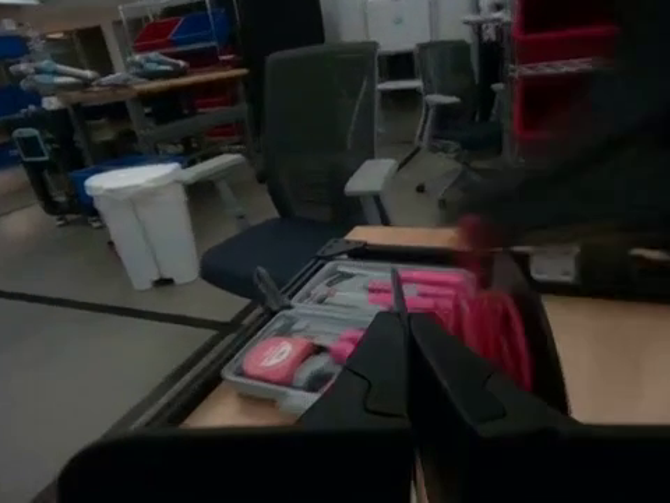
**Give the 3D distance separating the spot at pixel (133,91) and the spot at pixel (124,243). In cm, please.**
~131.2 cm

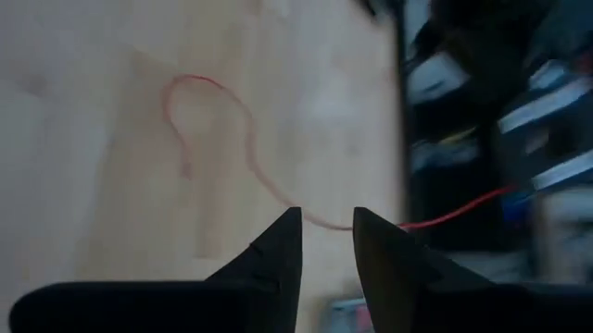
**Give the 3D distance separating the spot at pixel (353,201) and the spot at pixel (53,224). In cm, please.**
~34.7 cm

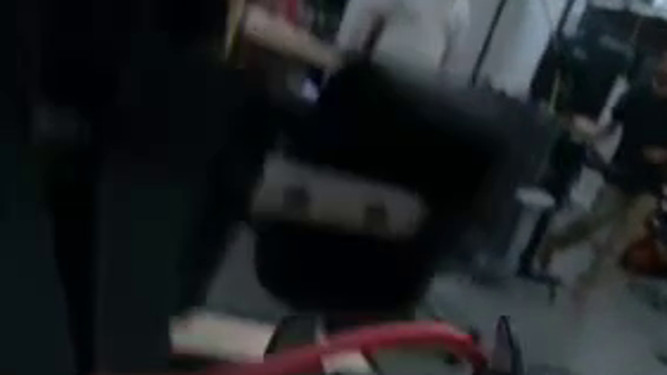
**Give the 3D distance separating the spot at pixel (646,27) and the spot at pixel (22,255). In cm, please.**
~544.8 cm

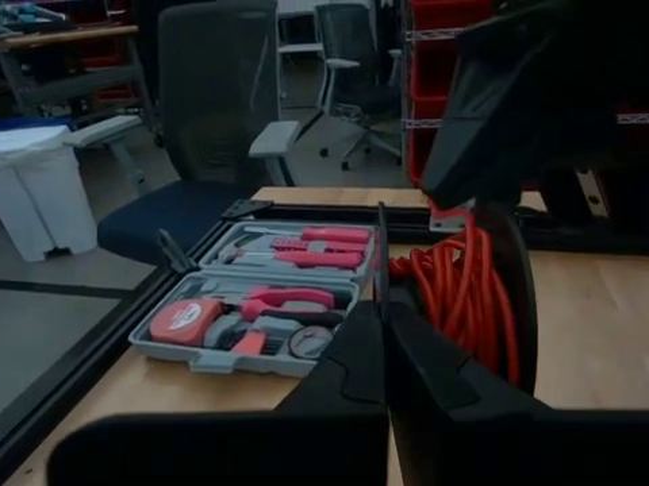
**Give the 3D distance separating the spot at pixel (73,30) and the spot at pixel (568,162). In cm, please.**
~394.4 cm

